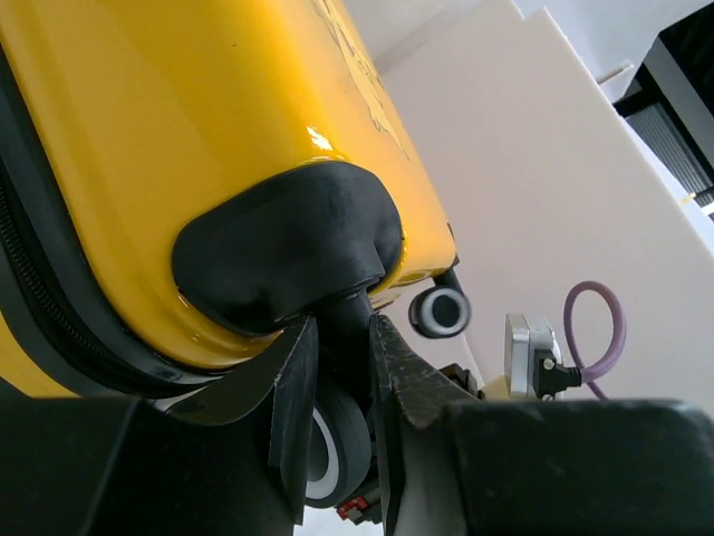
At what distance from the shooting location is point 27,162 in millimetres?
154

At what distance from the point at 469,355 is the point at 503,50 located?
0.54 metres

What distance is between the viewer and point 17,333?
0.16m

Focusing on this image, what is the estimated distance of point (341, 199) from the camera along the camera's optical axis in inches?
6.48

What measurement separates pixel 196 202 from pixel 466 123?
2.381 ft

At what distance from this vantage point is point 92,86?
0.514 feet

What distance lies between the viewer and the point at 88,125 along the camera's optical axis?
6.16 inches

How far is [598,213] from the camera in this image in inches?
27.07

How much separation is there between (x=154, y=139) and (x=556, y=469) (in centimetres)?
16.7

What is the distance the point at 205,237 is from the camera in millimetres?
157

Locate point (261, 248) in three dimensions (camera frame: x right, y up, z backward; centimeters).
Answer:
(-3.5, 0.9, -15.7)

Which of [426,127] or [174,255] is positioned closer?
[174,255]

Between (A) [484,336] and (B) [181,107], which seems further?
(A) [484,336]

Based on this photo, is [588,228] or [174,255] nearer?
[174,255]

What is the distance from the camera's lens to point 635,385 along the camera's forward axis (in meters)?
0.65

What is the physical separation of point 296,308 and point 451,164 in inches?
27.61

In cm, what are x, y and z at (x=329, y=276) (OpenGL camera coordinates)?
(-1.0, -0.1, -15.5)

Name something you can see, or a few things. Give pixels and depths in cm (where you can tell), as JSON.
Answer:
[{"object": "black caster wheel", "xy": [336, 448]}, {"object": "yellow shell", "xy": [169, 134], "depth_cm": 15.8}]
